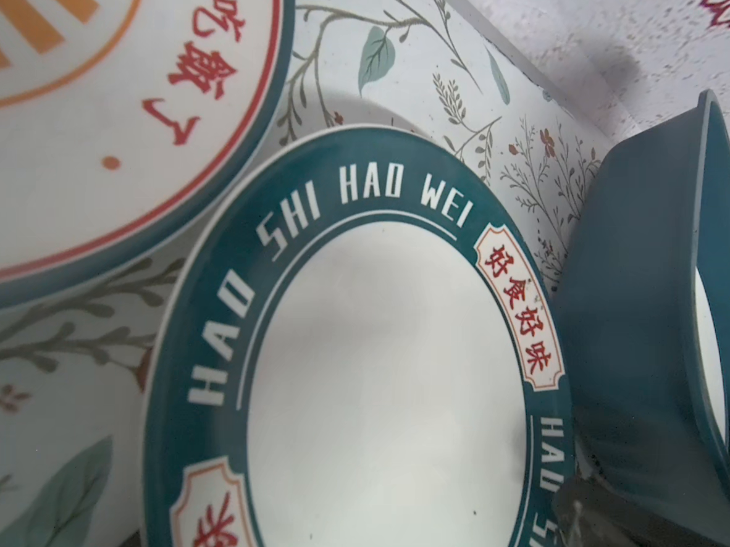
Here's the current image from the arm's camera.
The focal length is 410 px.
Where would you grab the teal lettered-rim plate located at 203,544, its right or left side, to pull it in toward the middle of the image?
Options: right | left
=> right
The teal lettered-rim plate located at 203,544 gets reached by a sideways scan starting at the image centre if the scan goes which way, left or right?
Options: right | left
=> left
